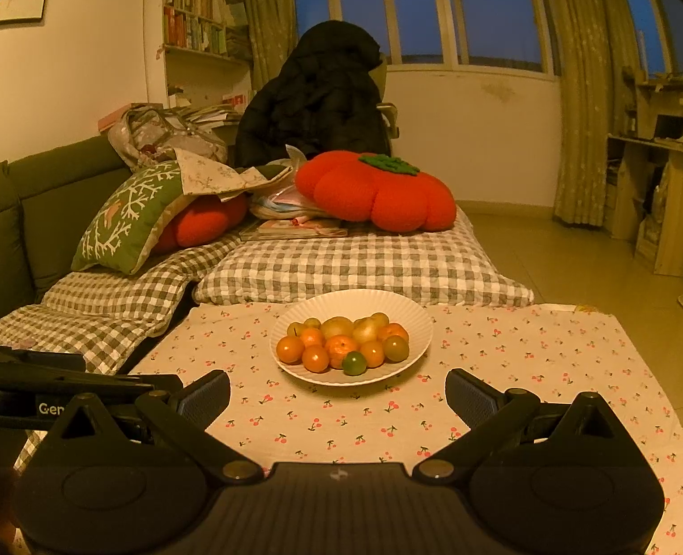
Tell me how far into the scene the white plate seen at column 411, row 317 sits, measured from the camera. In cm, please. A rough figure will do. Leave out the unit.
45
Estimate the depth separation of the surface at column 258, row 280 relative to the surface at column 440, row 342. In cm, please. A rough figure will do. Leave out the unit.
13
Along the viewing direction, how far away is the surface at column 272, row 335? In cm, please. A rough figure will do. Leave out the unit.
42
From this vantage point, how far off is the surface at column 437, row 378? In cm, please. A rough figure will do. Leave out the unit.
38
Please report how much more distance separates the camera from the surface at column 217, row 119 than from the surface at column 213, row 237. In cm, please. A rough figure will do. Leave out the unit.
59
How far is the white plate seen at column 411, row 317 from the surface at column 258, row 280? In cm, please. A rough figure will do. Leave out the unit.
28
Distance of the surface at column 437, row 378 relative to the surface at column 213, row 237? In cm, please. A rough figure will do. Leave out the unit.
60
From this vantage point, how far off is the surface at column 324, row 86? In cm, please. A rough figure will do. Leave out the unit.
121
